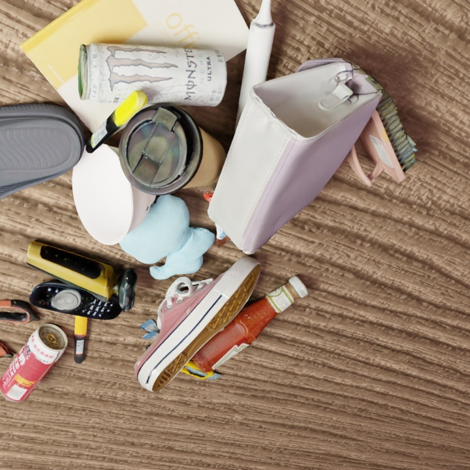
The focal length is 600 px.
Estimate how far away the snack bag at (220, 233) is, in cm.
79.3
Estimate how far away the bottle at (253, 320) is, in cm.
92.6
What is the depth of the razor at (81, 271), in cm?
79.9
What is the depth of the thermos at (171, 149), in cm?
65.1
